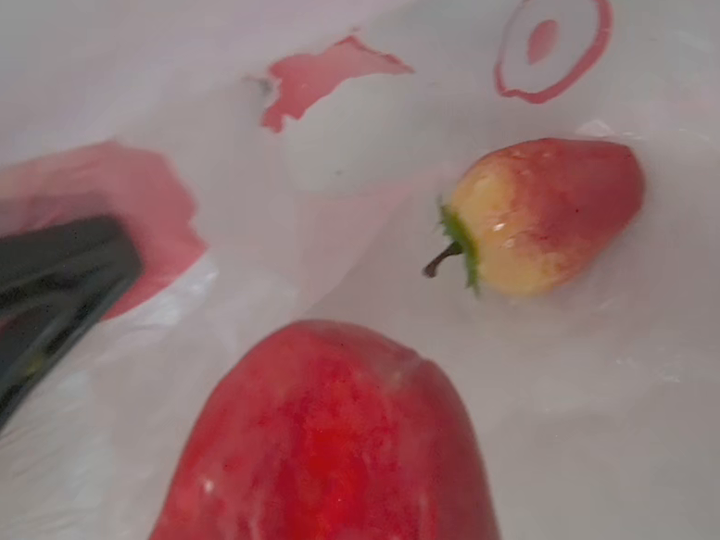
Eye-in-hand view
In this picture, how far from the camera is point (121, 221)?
That's 11.0 cm.
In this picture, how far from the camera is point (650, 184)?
Somewhere near 27.1 cm.
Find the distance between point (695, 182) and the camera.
26.4 cm or so.
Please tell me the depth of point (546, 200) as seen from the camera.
I'd say 25.0 cm.
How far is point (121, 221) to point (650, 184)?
About 22.7 cm.
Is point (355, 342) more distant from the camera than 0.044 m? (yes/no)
Yes
